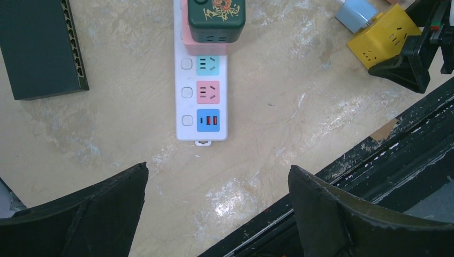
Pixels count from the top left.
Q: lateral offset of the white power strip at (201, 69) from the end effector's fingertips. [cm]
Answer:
3.5 centimetres left
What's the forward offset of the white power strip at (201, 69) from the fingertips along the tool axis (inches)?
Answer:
8.4 inches
